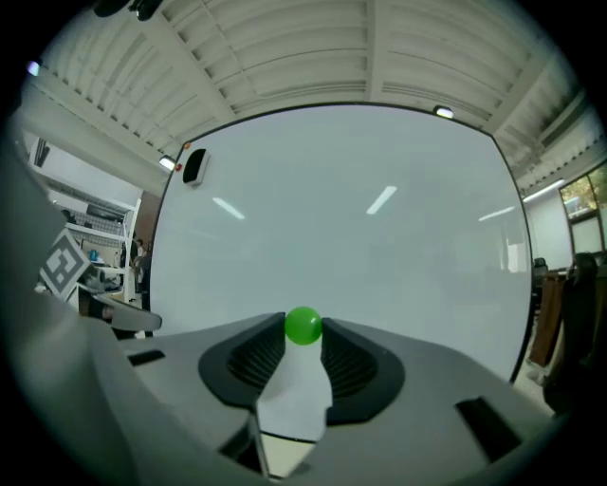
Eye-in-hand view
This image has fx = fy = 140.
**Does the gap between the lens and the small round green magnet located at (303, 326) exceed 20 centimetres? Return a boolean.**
false

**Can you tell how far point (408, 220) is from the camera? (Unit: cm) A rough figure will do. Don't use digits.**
twenty-three centimetres

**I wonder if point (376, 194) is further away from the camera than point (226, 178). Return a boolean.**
false

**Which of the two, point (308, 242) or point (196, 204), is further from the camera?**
point (196, 204)

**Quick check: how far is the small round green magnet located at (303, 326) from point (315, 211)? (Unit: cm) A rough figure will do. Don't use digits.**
twenty centimetres

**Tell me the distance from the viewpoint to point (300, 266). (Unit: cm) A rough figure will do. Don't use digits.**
twenty-five centimetres

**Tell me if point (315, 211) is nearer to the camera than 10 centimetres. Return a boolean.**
false

